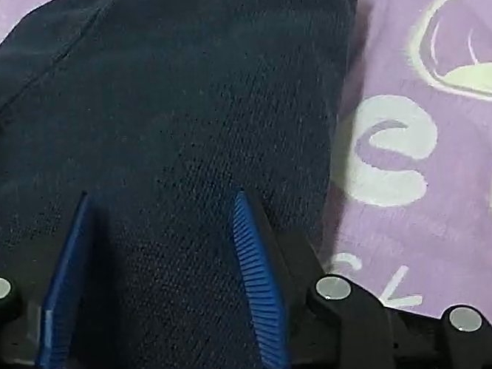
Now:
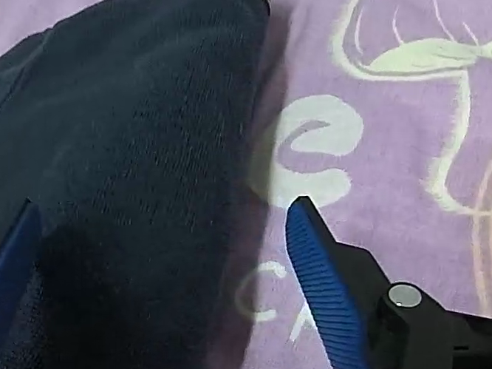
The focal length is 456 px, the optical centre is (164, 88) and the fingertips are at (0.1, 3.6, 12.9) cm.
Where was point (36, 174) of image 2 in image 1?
[112, 135]
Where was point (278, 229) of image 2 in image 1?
[356, 221]
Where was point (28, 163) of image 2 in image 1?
[102, 120]
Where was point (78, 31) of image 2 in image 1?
out of view
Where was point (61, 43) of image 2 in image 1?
out of view
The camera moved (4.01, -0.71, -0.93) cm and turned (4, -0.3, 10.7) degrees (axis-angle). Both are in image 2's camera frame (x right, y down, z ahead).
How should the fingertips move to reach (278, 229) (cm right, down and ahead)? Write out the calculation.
Match in image 1: (356, 221)
Lens distortion: too large to triangulate
Depth ~ 16.6 cm
Right of the camera ~ 4.4 cm
Down from the camera ~ 5.5 cm
From the fingertips = (right, down, depth) - fingertips = (4.4, 5.5, 16.6) - (0.1, 3.6, 12.9) = (4.3, 1.9, 3.7) cm
Would the fingertips close on that exact spot? no
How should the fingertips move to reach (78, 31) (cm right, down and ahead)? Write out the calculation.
Match in image 1: out of view, so can't triangulate
Depth ~ 23.8 cm
Right of the camera = (x - centre x) * depth / focal length = (78 - 164) * 23.8 / 456 = -4.5 cm
Down from the camera = (y - centre y) * depth / focal length = (31 - 88) * 23.8 / 456 = -3.0 cm
From the fingertips = (right, down, depth) - fingertips = (-4.5, -3.0, 23.8) - (0.1, 3.6, 12.9) = (-4.6, -6.6, 10.9) cm
Would the fingertips close on that exact spot? no
